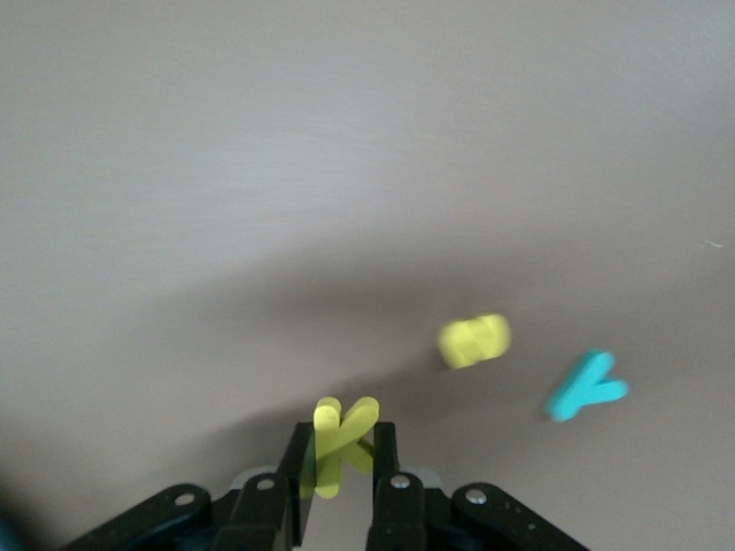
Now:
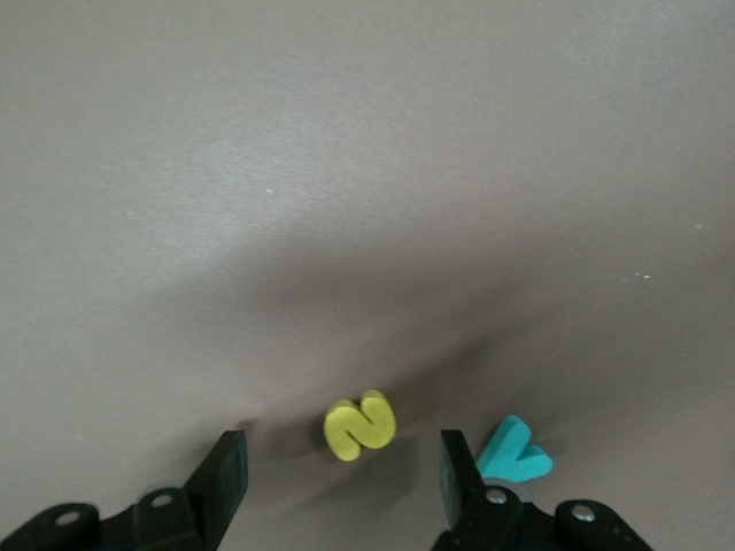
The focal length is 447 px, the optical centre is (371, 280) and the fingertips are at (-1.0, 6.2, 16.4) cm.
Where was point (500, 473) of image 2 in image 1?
[579, 393]
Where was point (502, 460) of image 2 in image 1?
[584, 383]
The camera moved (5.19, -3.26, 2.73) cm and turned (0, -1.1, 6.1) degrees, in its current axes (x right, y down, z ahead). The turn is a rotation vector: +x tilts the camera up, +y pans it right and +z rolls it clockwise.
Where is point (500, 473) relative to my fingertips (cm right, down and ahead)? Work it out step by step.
Same point in image 1: (579, 393)
Lens distortion: small
Corrected for the turn = (579, 393) rotated by (0, 1.1, -6.1) degrees = (601, 371)
Parallax in y = 371 − 473 = -102 px
Pixels from centre = 371 − 280 = 91 px
Depth = (focal length × move down − pixels from centre × move ahead) / parallax = (447 × (-3.26) − 91 × 2.73) / (-102) = (-1457.22 − 248.43) / (-102) = -1705.65 / (-102) = 16.7 cm
Right of the camera = (x − centre x) × depth / focal length = (500 − 371) × 16.7 / 447 = 4.8 cm
Down from the camera = (y − centre y) × depth / focal length = (473 − 280) × 16.7 / 447 = 7.2 cm
Offset = (right, down, depth) − fingertips = (4.8, 7.2, 16.7) − (-1.0, 6.2, 16.4) = (5.8, 1.0, 0.3) cm
Would closing now pinch that exact spot? no
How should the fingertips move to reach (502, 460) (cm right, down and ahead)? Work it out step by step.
Same point in image 1: (584, 383)
Lens distortion: small
Corrected for the turn = (584, 383) rotated by (0, 1.1, -6.1) degrees = (604, 360)
Parallax in x = 604 − 502 = 102 px
Pixels from centre = 604 − 371 = 233 px
Depth = (focal length × move right − pixels from centre × move ahead) / parallax = (447 × 5.19 − 233 × 2.73) / 102 = (2319.93 − 636.09) / 102 = 1683.84 / 102 = 16.5 cm
Right of the camera = (x − centre x) × depth / focal length = (502 − 371) × 16.5 / 447 = 4.8 cm
Down from the camera = (y − centre y) × depth / focal length = (460 − 280) × 16.5 / 447 = 6.6 cm
Offset = (right, down, depth) − fingertips = (4.8, 6.6, 16.5) − (-1.0, 6.2, 16.4) = (5.8, 0.4, 0.1) cm
Would closing now pinch that exact spot? no
